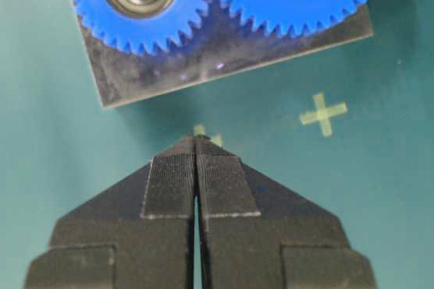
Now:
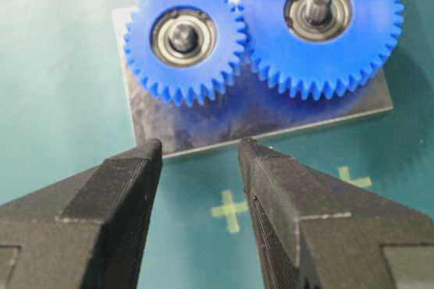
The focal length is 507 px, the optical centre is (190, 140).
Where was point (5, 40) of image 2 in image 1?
out of view
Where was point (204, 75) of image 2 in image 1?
[169, 26]
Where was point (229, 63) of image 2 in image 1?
[197, 10]
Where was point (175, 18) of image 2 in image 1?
out of view
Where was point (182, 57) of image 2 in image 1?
[141, 3]
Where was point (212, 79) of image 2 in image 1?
[178, 31]
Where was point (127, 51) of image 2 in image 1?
[76, 2]
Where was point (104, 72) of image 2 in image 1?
[51, 2]
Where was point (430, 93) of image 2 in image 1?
[412, 10]
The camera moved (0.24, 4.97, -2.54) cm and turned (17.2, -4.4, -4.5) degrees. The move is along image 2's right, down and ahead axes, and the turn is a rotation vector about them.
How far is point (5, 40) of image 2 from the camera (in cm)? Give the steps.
In image 1: out of view, so can't triangulate
Estimated depth ~ 34.4 cm
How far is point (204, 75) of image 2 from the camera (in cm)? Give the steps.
In image 1: (169, 26)
Lens distortion: small
With the camera's turn undone = (169, 26) rotated by (-17.2, 4.4, 4.5) degrees = (211, 180)
Disparity in y = 180 - 75 = 105 px
Pixels from centre = 180 - 140 = 40 px
Depth = (focal length * move down - pixels from centre * move ahead) / disparity = (507 * 4.97 - 40 * (-2.54)) / 105 = (2519.79 - (-101.6)) / 105 = 2621.39 / 105 = 25.0 cm
